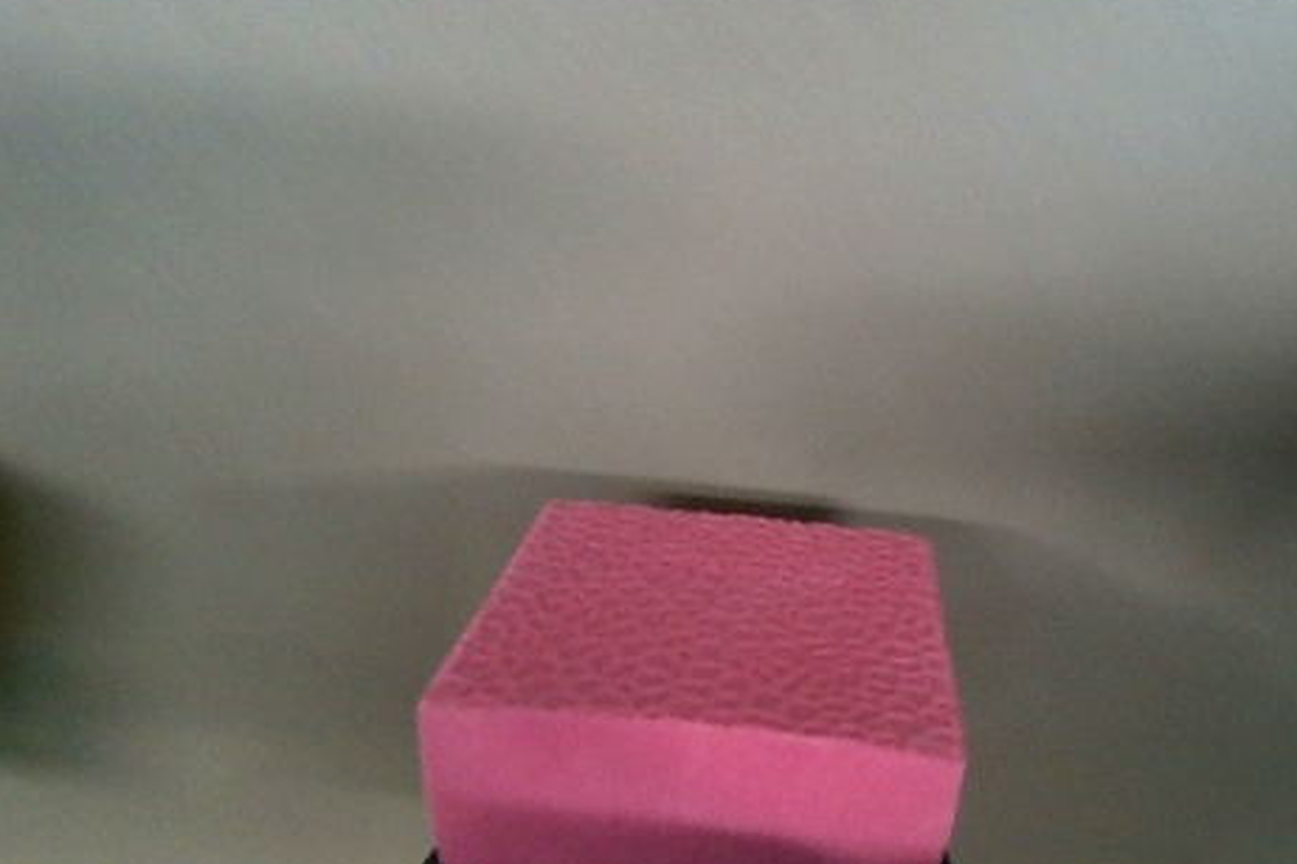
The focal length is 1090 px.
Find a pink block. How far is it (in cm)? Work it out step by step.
Position in the image: (693, 755)
Endpoints: (430, 802), (946, 842)
Apparent size = √((946 − 430)² + (842 − 802)²) = 518 px
Physical size ≈ 5.7 cm
Distance from the camera = focal length × physical size ÷ apparent size = 1090 × 5.7 ÷ 518 = 12.0 cm
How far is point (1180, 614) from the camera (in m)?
0.20
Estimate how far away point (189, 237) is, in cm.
18.0
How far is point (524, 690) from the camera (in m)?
0.12
